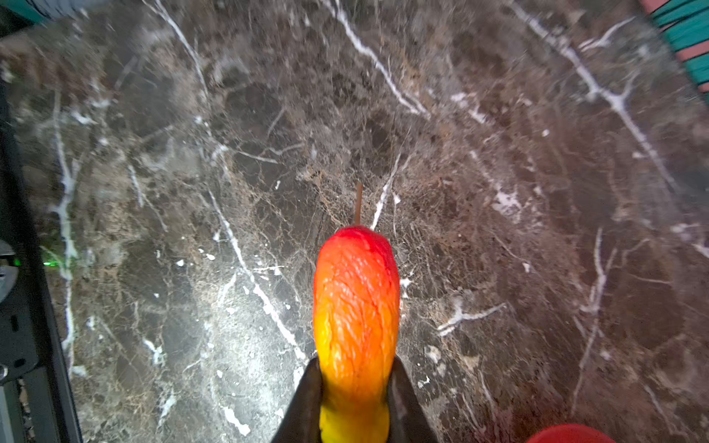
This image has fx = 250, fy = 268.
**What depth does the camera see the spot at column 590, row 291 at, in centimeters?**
approx. 24.1 cm

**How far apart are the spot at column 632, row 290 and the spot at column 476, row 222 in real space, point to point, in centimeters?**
approx. 15.8 cm

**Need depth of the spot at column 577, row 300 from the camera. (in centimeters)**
approx. 24.0 cm

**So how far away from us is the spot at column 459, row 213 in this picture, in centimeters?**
approx. 25.4 cm

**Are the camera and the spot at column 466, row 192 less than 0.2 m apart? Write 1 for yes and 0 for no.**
0

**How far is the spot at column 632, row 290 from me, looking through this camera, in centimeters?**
approx. 24.0 cm

